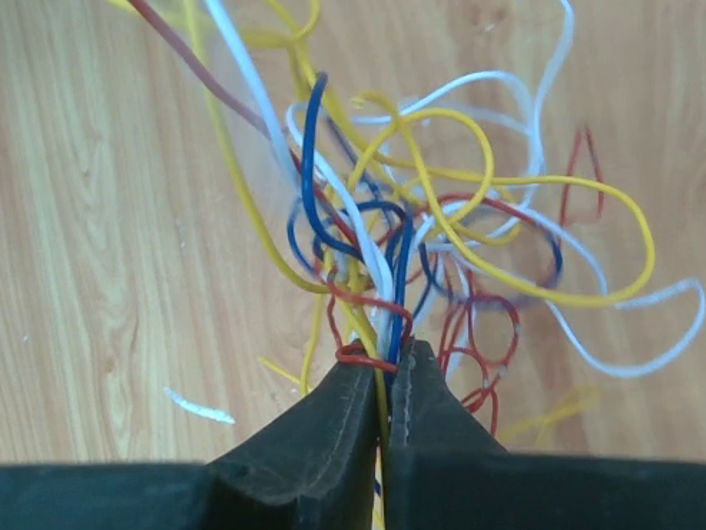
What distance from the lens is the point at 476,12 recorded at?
0.27m

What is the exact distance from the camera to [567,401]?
25.5 cm

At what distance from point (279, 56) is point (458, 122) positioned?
0.284 feet

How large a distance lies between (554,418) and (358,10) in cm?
20.1

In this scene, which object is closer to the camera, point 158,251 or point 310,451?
point 310,451

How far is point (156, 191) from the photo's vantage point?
0.29m

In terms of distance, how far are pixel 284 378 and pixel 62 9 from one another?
20.0cm

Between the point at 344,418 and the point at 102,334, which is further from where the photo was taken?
the point at 102,334

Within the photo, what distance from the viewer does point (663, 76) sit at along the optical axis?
10.26 inches

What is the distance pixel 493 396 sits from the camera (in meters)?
0.26

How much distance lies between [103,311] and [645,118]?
255 mm

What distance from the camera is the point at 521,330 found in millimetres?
260

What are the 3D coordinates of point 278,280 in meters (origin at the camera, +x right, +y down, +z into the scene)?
(-0.032, 0.007, 0.276)

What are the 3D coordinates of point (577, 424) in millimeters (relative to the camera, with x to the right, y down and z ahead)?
(97, 68, 254)

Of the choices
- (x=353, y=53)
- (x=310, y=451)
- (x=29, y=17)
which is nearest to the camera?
(x=310, y=451)

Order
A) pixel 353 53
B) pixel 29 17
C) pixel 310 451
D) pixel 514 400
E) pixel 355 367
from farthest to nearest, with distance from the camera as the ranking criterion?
pixel 29 17
pixel 353 53
pixel 514 400
pixel 355 367
pixel 310 451

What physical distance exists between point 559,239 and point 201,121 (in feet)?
0.55

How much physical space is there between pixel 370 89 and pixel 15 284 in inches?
7.23

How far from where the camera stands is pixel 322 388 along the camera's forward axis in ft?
0.36

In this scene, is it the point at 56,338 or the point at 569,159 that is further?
the point at 56,338

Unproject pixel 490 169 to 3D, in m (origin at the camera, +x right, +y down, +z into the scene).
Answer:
(0.057, -0.039, 0.251)

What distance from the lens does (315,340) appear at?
0.886 feet

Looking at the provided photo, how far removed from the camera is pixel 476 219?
0.27m
